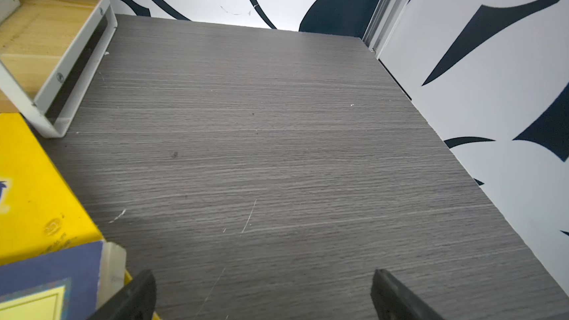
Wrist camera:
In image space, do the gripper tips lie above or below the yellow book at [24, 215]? below
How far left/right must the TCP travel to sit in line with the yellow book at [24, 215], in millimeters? 142 millimeters to the left
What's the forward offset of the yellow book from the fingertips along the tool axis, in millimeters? 43 millimeters
